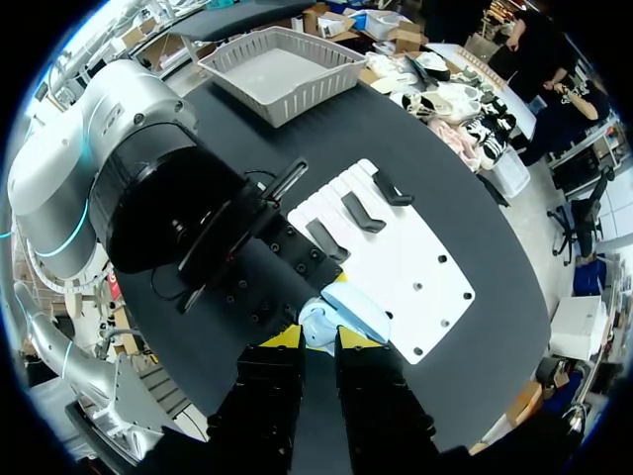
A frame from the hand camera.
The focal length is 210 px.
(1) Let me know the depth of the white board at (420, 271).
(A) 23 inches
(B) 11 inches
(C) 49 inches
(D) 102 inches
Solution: B
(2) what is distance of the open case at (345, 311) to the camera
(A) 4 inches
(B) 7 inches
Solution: A
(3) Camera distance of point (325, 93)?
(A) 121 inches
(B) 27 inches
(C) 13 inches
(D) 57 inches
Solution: C
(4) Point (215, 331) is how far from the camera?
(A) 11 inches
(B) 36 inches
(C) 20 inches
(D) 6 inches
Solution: A
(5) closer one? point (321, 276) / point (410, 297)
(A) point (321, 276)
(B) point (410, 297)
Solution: A
